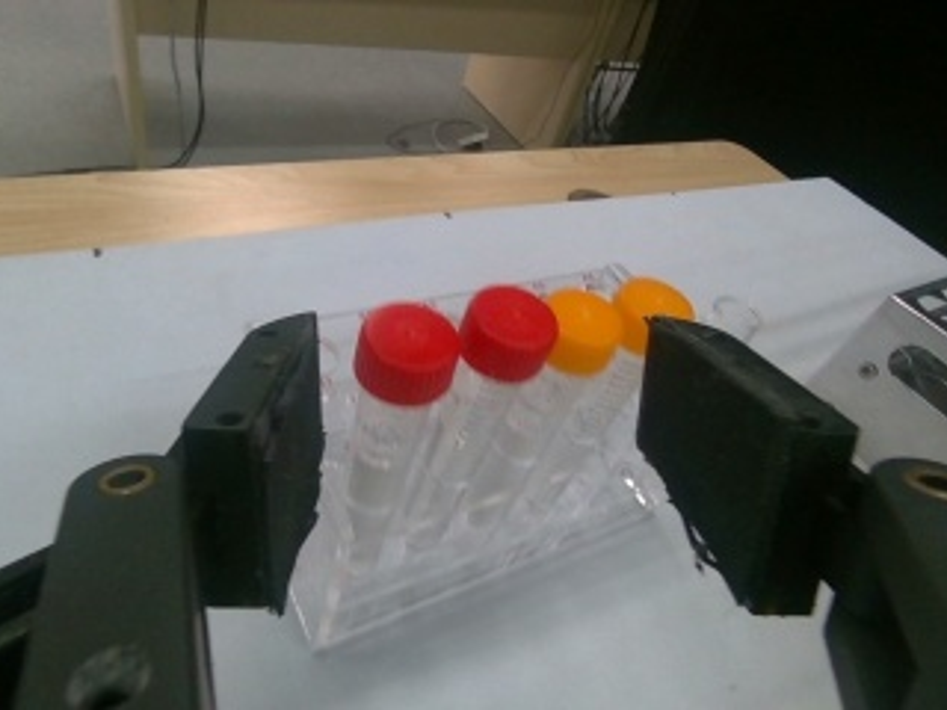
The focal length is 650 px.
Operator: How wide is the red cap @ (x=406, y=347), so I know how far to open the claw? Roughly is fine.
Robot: 2 cm.
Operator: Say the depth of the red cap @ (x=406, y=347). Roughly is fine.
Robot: 13 cm.
